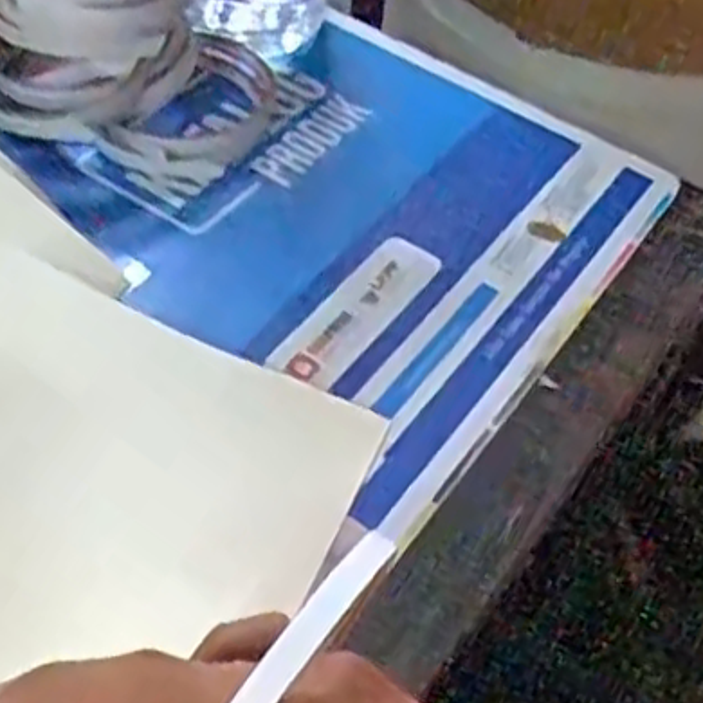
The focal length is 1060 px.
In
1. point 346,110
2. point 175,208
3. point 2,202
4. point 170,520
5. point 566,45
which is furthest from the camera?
point 566,45

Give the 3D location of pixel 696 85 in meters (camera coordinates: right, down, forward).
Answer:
(0.190, -0.146, 0.591)

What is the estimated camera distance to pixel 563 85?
62.7cm

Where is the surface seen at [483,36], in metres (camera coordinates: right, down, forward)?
(0.078, -0.185, 0.636)

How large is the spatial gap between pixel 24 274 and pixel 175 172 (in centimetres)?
9.7

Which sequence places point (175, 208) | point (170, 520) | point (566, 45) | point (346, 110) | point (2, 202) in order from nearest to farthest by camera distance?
point (170, 520), point (2, 202), point (175, 208), point (346, 110), point (566, 45)

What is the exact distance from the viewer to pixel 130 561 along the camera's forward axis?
1.189ft

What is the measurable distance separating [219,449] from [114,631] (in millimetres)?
74

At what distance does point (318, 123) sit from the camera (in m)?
0.51

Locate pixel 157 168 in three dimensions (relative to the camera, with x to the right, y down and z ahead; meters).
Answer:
(-0.085, -0.080, 0.472)

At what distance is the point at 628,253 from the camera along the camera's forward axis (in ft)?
1.54

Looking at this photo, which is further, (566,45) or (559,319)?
(566,45)

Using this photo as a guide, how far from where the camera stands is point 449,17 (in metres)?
0.64

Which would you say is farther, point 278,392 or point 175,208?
point 175,208

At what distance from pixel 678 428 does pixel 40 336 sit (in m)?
0.51

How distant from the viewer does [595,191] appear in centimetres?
50.9

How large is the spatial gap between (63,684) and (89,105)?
0.29 m

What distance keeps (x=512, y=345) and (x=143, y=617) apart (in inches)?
7.25

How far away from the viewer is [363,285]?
44.4 centimetres

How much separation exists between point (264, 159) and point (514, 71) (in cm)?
21.9

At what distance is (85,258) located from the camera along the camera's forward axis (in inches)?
16.49

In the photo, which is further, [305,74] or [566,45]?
[566,45]

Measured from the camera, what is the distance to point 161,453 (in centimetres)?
38.0
